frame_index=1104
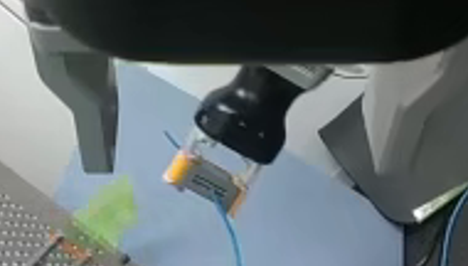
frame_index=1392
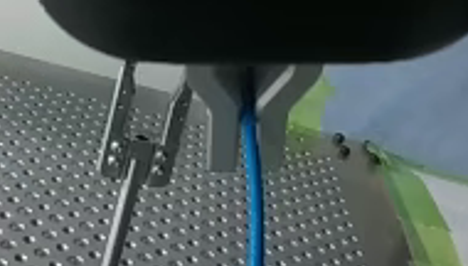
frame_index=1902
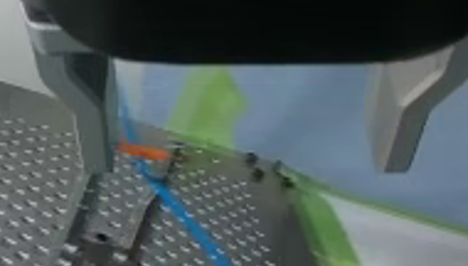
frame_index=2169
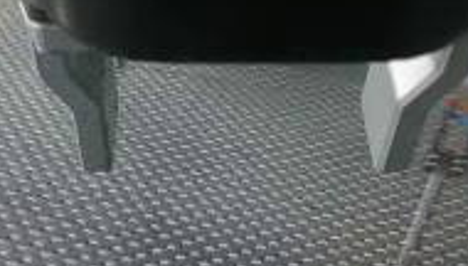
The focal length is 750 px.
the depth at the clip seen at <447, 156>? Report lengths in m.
0.58 metres
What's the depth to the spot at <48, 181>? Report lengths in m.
0.66 metres
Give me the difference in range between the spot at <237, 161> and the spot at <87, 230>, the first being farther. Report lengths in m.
0.13 metres
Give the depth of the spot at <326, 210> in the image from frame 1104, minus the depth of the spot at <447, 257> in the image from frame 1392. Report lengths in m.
0.83 metres
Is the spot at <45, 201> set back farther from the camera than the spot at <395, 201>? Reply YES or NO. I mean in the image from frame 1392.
NO
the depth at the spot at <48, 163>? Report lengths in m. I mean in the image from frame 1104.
1.36 metres
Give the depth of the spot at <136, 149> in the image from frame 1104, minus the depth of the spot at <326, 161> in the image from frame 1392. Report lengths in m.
0.54 metres
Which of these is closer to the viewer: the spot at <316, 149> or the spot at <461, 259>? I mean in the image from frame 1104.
the spot at <461, 259>
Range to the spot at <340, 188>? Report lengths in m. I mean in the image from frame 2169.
0.73 metres
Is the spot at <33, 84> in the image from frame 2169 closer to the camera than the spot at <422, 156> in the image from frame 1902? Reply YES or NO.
YES
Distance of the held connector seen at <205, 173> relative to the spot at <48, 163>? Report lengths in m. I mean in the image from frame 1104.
0.84 metres
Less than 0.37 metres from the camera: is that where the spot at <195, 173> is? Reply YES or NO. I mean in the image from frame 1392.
NO
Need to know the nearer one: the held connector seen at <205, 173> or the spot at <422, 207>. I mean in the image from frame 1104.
the held connector seen at <205, 173>
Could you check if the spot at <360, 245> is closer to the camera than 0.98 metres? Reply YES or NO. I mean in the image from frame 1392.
YES
